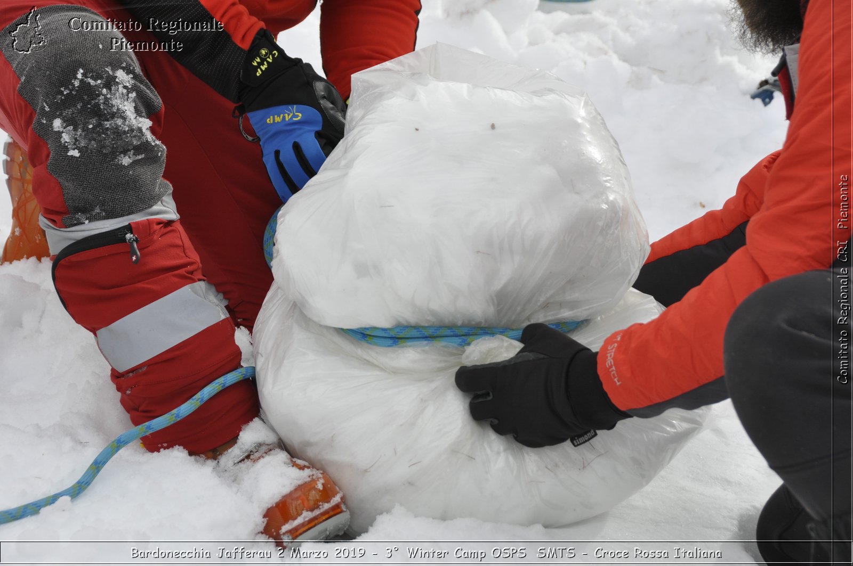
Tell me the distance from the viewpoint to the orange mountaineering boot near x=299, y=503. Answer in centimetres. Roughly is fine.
94 cm.
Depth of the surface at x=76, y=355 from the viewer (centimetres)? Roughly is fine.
120 cm.
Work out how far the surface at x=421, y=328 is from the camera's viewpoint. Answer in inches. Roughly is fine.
40 in.
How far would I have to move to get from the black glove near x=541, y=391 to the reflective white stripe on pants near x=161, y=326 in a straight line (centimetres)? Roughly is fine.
45 cm.
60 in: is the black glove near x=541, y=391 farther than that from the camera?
No.
